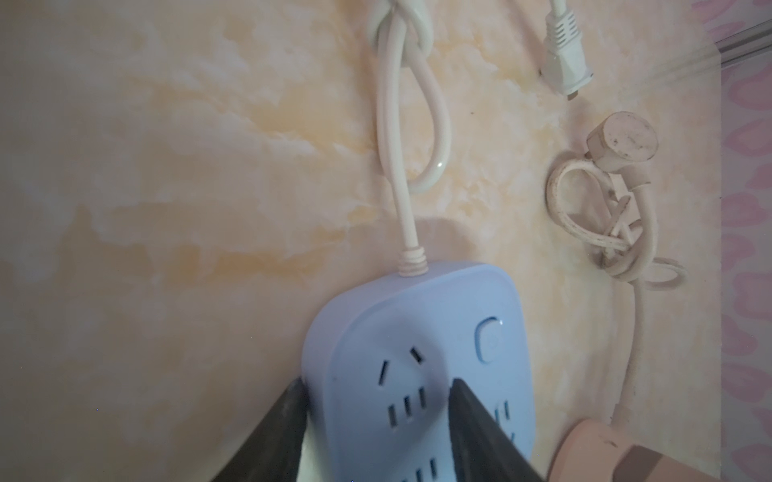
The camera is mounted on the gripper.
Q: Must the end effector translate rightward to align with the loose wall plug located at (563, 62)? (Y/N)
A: Y
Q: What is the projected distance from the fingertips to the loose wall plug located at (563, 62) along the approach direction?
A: 13.7 centimeters
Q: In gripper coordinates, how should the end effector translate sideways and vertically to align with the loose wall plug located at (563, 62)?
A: right 11.8 centimeters, up 10.5 centimeters
